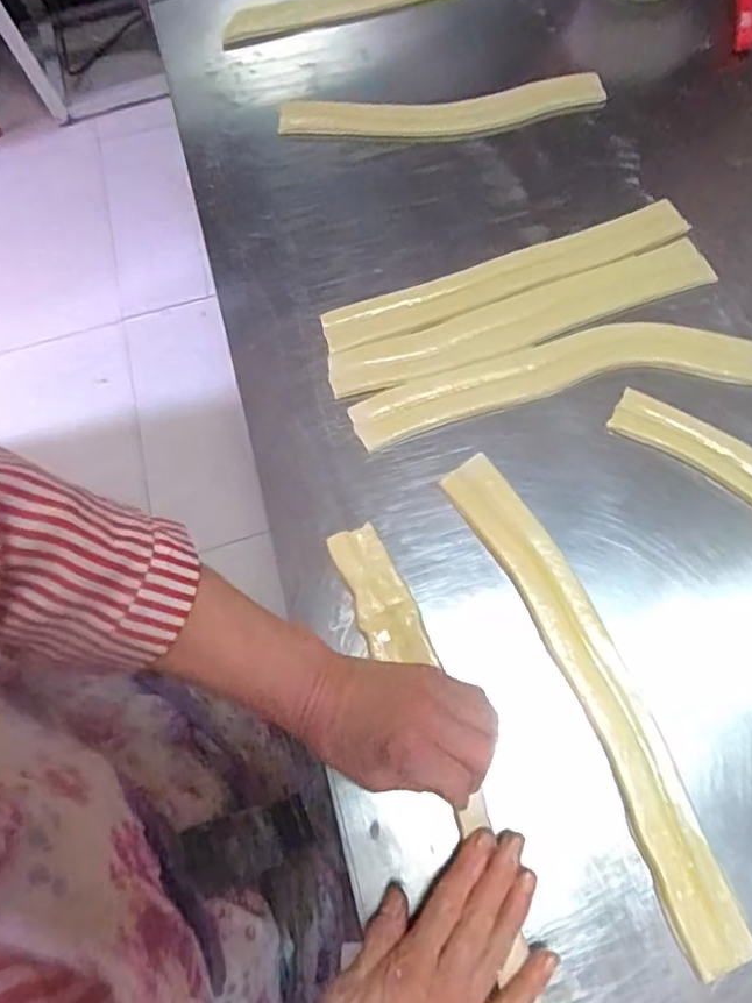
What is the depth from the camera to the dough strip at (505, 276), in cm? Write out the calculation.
Edge pixels: (325, 337), (683, 217)
Physical size across the line of sight ≈ 33.9 cm
Size in pixels = √((683 − 325)² + (337 − 217)²) = 378 px
Focal length ≈ 670 px
Depth = focal length × physical size ÷ size in pixels = 670 × 33.9 ÷ 378 = 60.1 cm
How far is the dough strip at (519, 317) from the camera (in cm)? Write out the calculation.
Edge pixels: (331, 385), (704, 259)
Physical size across the line of sight ≈ 34.2 cm
Size in pixels = √((704 − 331)² + (385 − 259)²) = 394 px
Depth = focal length × physical size ÷ size in pixels = 670 × 34.2 ÷ 394 = 58.2 cm
